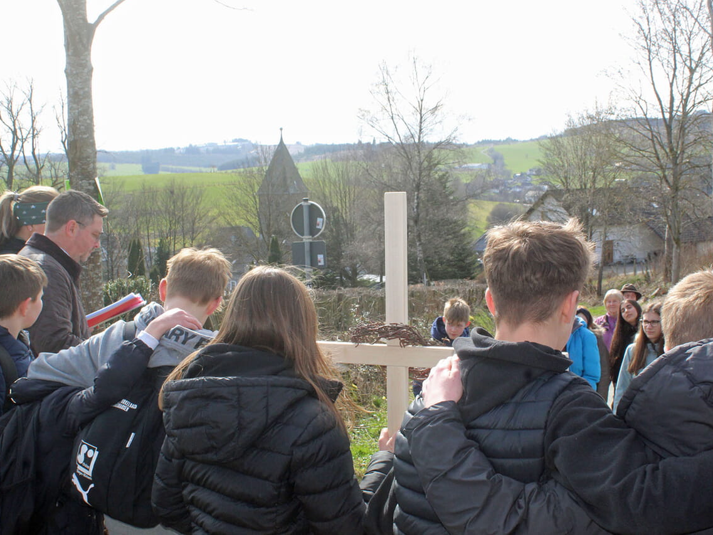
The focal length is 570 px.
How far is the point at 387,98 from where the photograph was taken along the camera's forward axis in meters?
32.5

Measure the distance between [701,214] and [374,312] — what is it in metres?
19.1

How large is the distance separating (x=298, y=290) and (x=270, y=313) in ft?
0.40

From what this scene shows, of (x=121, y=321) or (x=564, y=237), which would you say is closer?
(x=564, y=237)

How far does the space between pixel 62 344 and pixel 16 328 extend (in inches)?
14.9

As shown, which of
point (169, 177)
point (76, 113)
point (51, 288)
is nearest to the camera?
point (51, 288)

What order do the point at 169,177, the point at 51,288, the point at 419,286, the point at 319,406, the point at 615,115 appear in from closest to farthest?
the point at 319,406 < the point at 51,288 < the point at 419,286 < the point at 615,115 < the point at 169,177

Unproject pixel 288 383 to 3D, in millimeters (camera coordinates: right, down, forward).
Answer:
(-190, 326, 1604)

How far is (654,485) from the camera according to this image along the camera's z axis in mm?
1102

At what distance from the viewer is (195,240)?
37987 millimetres

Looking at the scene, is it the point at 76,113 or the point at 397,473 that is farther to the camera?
the point at 76,113

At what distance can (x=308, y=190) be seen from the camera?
40.4 m

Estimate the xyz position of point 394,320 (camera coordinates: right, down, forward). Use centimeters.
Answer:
(19, 26, 282)

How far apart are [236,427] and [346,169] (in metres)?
42.0

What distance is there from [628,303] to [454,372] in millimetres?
4560

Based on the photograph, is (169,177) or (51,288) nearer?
(51,288)

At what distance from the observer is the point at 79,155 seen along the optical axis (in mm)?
4983

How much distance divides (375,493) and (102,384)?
0.93 metres

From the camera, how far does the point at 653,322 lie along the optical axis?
14.3 feet

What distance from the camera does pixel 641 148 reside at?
23632 millimetres

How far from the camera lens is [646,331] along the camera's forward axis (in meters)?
4.37

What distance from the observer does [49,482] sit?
6.74 ft

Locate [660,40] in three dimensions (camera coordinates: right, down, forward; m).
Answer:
(11.53, -8.62, 21.79)
